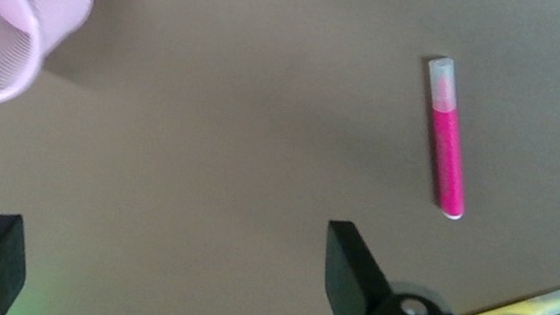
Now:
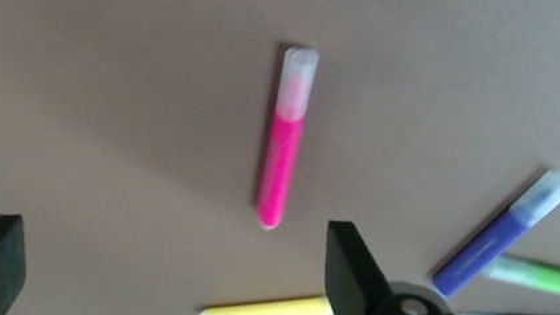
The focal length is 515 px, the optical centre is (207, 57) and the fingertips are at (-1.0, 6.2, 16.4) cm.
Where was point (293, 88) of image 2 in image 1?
[441, 86]
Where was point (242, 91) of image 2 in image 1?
[406, 100]
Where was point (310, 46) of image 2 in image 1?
[445, 56]
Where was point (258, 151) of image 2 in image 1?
[429, 148]
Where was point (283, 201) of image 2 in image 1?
[460, 188]
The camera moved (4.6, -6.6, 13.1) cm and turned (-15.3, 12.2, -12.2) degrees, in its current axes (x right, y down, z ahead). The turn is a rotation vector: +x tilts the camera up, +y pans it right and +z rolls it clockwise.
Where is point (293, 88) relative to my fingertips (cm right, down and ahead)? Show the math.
Match in image 1: (441, 86)
Lens distortion: small
With the camera's turn undone = (441, 86) rotated by (15.3, -12.2, 12.2) degrees = (324, -15)
Shift in y = -15 - 88 = -103 px
Pixels from centre = -15 - 57 = -72 px
Depth = (focal length × move down - pixels from centre × move ahead) / shift = (515 × (-6.6) - (-72) × 13.1) / (-103) = (-3399 - (-943.2)) / (-103) = -2455.8 / (-103) = 23.8 cm
Right of the camera = (x - centre x) × depth / focal length = (293 - 207) × 23.8 / 515 = 4.0 cm
Down from the camera = (y - centre y) × depth / focal length = (88 - 57) × 23.8 / 515 = 1.4 cm
Offset = (right, down, depth) - fingertips = (4.0, 1.4, 23.8) - (-1.0, 6.2, 16.4) = (5.0, -4.8, 7.4) cm
Between the fingers? no
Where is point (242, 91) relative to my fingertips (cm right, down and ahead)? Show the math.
Match in image 1: (406, 100)
Lens distortion: small
With the camera's turn undone = (406, 100) rotated by (15.3, -12.2, 12.2) degrees = (290, -9)
Shift in y = -9 - 91 = -100 px
Pixels from centre = -9 - 57 = -66 px
Depth = (focal length × move down - pixels from centre × move ahead) / shift = (515 × (-6.6) - (-66) × 13.1) / (-100) = (-3399 - (-864.6)) / (-100) = -2534.4 / (-100) = 25.3 cm
Right of the camera = (x - centre x) × depth / focal length = (242 - 207) × 25.3 / 515 = 1.7 cm
Down from the camera = (y - centre y) × depth / focal length = (91 - 57) × 25.3 / 515 = 1.7 cm
Offset = (right, down, depth) - fingertips = (1.7, 1.7, 25.3) - (-1.0, 6.2, 16.4) = (2.7, -4.5, 8.9) cm
Between the fingers? no
